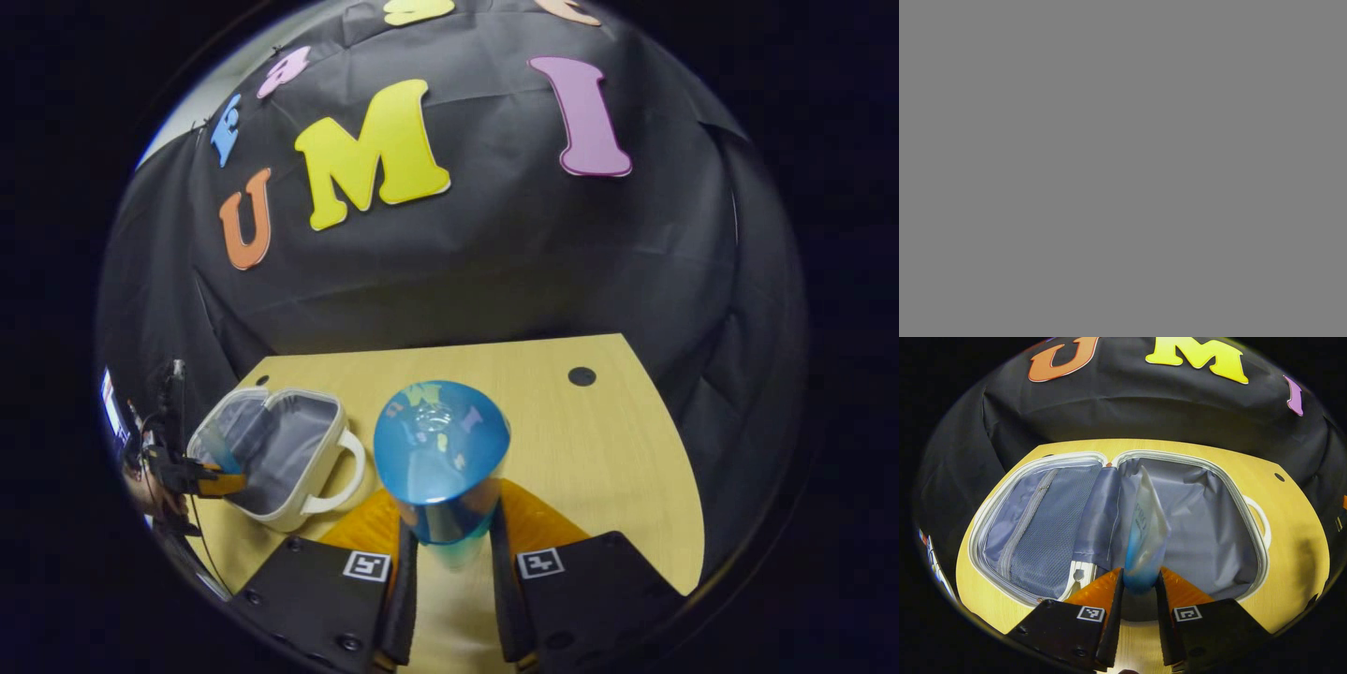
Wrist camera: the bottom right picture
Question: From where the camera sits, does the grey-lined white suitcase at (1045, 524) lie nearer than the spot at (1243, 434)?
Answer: yep

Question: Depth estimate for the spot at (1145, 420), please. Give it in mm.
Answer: The depth is 395mm.

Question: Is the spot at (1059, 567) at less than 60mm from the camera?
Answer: nope

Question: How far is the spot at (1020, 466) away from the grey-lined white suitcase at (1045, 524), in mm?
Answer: That's roughly 362mm.

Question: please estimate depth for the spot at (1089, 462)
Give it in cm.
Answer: Close to 27.0cm.

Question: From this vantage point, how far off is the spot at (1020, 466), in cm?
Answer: I'd say 38.8cm.

